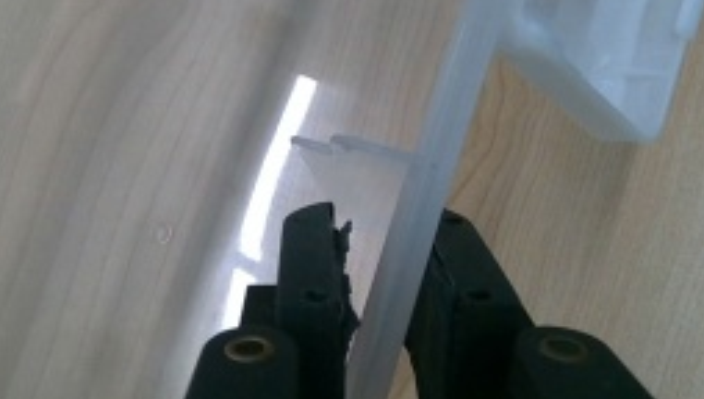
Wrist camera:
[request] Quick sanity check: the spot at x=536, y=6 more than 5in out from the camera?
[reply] No.
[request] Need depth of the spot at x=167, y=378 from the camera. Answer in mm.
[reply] The camera is 175mm from the spot at x=167, y=378.
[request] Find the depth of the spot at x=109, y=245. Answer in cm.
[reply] It's roughly 18.2cm from the lens.
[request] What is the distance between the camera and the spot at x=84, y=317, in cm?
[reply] It's 17.8cm away.
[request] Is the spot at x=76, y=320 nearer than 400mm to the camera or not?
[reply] Yes.
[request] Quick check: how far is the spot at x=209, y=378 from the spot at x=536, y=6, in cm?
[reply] Estimated: 7.0cm.
